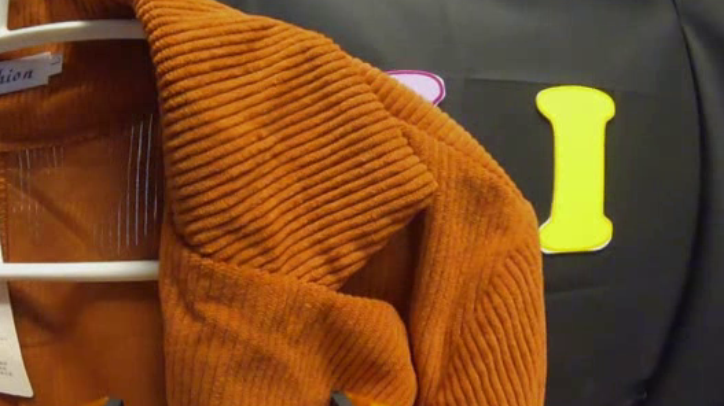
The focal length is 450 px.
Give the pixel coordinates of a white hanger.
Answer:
(0, 40)

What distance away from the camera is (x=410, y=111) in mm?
138

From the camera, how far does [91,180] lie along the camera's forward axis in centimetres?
13.0

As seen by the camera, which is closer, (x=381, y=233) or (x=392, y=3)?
(x=381, y=233)

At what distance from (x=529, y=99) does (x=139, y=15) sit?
617 mm

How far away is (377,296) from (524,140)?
560 millimetres

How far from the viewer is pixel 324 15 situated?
601 millimetres

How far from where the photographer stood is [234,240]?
0.114 metres

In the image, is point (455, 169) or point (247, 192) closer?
point (247, 192)

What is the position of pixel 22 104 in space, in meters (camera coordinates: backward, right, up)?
(-0.120, -0.120, 0.043)

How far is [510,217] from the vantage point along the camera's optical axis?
138 millimetres

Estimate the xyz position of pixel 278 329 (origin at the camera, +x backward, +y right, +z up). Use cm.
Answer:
(-11.6, -2.2, -4.0)

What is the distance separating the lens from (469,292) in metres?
0.136

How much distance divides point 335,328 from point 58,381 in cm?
11.7

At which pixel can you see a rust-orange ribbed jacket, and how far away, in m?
[302,246], 0.120 m

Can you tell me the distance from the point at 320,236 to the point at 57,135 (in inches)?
4.07

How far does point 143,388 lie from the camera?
13.0cm

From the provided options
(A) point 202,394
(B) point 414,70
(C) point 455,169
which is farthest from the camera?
(B) point 414,70

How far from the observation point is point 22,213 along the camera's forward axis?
12.5 centimetres
